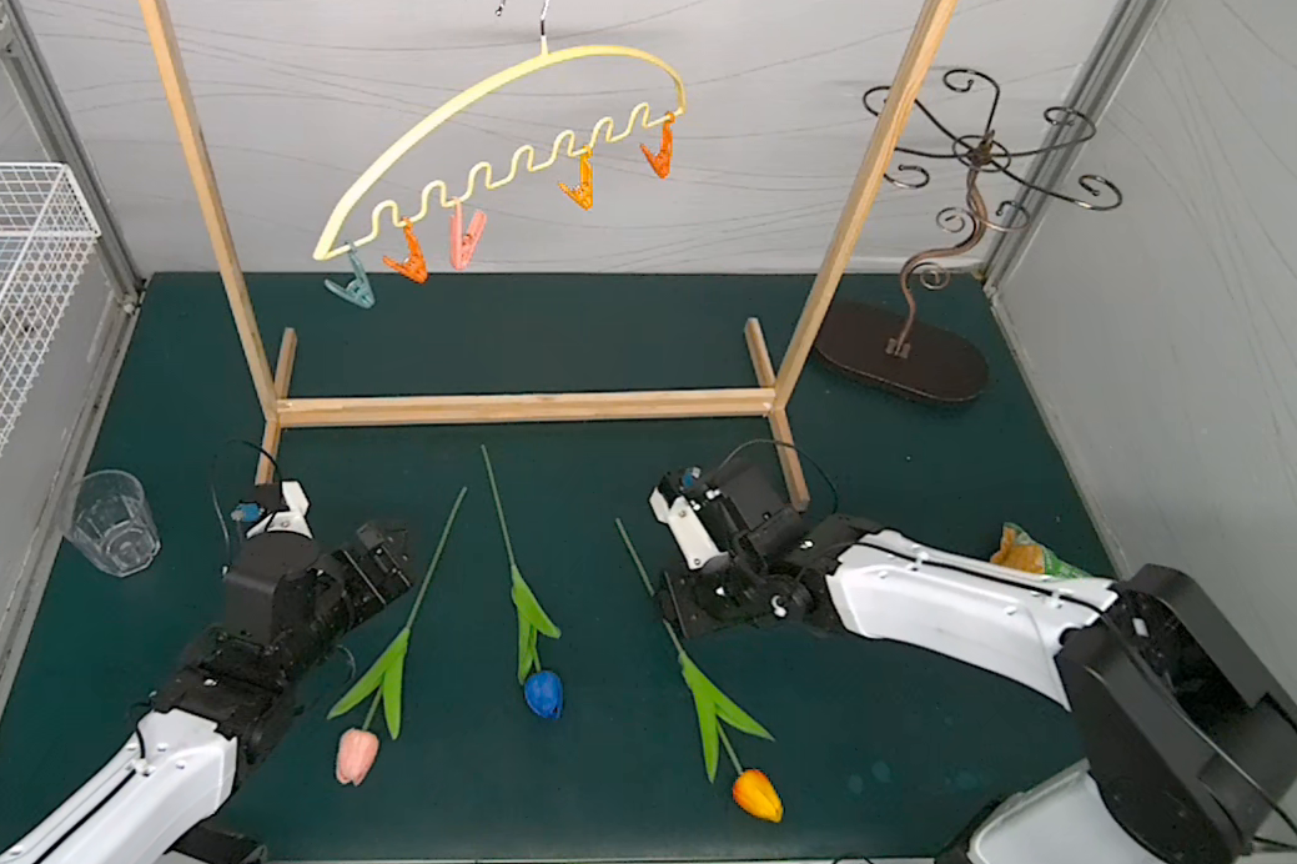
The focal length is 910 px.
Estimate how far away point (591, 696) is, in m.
0.871
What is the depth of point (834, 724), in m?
0.856
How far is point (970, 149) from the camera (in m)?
0.917
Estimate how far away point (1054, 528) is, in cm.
99.4
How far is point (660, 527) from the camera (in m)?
0.866
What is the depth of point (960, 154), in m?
0.914
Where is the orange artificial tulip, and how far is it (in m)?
(754, 794), 0.796 m
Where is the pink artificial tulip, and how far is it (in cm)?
(357, 751), 81.7 cm
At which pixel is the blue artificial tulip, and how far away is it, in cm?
(544, 694), 85.3 cm
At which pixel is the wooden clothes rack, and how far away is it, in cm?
(283, 406), 106.1 cm
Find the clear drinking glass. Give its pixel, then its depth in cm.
(111, 525), 98.1 cm
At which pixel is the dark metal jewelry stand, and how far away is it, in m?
(871, 343), 1.145 m
